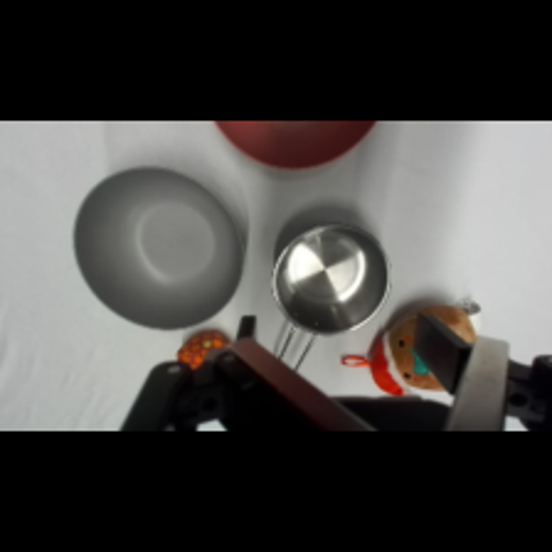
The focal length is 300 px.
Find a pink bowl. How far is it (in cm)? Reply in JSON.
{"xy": [294, 139], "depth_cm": 32.4}
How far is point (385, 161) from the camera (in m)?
0.341
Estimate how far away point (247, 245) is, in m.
0.369
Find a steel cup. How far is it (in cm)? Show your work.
Location: (328, 279)
Edges: (293, 244), (349, 331)
Apparent span = √((349 − 293)² + (331 − 244)²) = 103 px
Real span ≈ 12.6 cm
Distance from the camera = focal length × real span / apparent span = 300 × 12.6 / 103 = 36.7 cm
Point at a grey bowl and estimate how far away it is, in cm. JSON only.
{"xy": [158, 247], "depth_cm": 36.5}
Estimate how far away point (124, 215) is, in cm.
34.0
